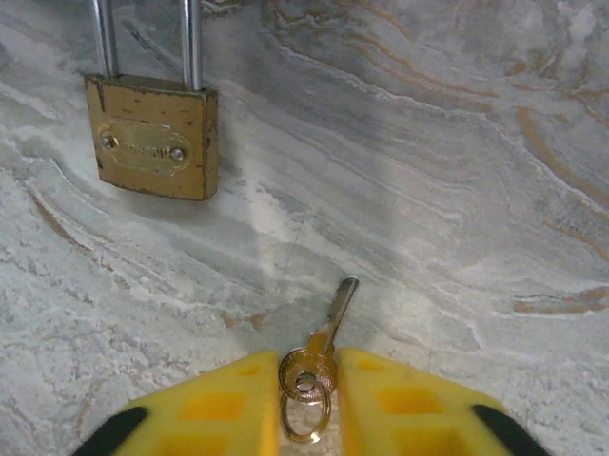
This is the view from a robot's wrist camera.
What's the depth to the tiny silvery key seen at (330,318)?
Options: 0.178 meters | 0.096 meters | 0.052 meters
0.096 meters
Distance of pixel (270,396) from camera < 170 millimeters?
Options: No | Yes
Yes
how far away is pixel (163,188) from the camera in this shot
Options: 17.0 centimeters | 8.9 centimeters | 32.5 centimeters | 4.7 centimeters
8.9 centimeters
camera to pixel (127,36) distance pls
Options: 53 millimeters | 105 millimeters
105 millimeters
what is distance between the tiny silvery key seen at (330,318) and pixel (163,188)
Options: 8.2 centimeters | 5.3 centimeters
5.3 centimeters
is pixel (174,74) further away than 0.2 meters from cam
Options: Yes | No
No
